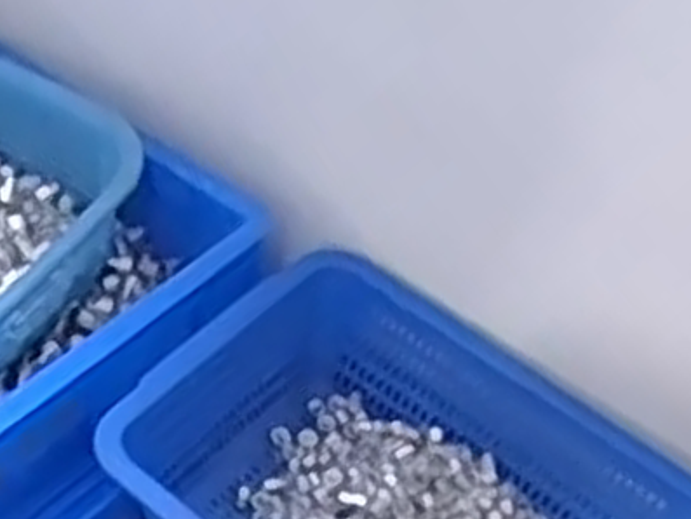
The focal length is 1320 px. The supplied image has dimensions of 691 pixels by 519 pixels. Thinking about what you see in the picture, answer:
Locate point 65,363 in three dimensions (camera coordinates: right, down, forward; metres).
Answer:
(-0.165, 0.061, 0.767)

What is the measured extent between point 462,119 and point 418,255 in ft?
0.332

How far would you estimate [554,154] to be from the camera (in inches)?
29.61

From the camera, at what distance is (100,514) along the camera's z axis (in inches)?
31.50

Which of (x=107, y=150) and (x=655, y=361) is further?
(x=107, y=150)

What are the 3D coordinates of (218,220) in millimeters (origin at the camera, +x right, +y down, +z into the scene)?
(-81, -25, 845)

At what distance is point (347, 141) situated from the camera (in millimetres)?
841

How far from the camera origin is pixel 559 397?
78.6cm

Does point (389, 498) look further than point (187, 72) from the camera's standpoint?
No

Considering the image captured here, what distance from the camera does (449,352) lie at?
32.48 inches

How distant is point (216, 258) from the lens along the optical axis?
820 millimetres

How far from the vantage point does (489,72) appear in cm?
75.8

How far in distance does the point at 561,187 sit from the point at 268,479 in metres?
0.248

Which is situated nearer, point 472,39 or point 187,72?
point 472,39

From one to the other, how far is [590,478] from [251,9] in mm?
352

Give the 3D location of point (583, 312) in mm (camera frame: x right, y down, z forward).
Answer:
(137, 31, 785)

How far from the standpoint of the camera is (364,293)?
83.8cm

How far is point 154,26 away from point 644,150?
354 millimetres

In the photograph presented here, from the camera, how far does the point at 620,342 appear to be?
778 millimetres

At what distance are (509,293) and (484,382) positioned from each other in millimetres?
56

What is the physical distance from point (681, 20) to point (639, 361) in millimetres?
205
